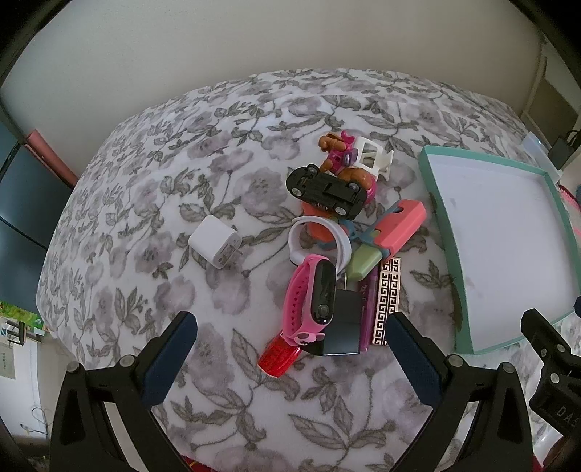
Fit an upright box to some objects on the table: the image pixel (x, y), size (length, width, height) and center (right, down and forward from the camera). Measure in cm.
- red plastic cap: [395, 228], [6.7, 3.3, 3.3], [9.9, -0.7, 19.5] cm
- white charger adapter: [219, 243], [4.5, 4.0, 2.5], [-7.8, 0.7, 22.8] cm

